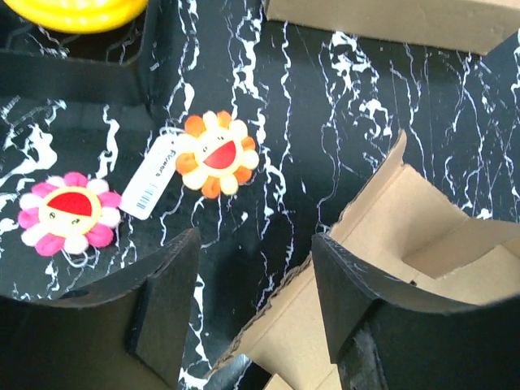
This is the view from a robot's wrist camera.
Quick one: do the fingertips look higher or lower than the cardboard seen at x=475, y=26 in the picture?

lower

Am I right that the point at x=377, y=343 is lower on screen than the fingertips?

yes

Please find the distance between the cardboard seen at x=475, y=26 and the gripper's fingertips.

343 millimeters

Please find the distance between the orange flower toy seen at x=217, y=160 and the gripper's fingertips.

121 millimeters

